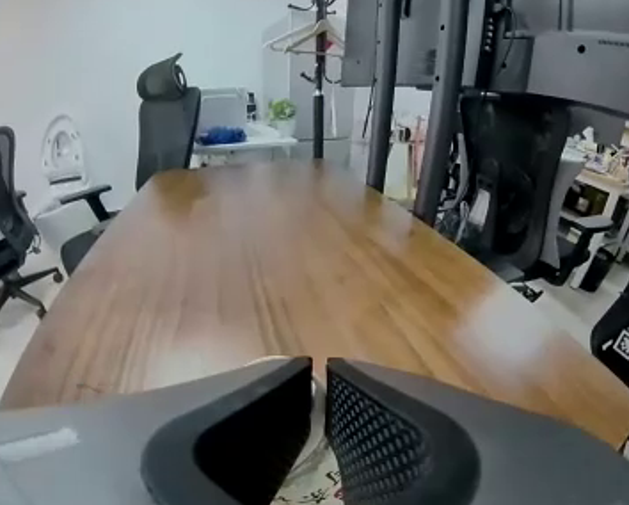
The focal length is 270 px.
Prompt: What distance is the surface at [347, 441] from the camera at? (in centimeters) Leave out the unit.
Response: 9.2

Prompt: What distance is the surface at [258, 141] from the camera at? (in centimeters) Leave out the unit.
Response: 116.7

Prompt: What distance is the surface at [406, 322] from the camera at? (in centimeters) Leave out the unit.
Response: 26.0

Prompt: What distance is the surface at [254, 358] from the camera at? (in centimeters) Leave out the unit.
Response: 22.4

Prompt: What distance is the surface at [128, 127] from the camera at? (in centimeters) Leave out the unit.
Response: 167.5

